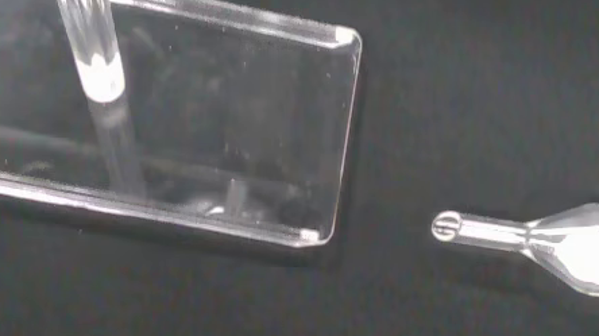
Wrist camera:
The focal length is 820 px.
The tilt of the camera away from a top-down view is 21 deg.
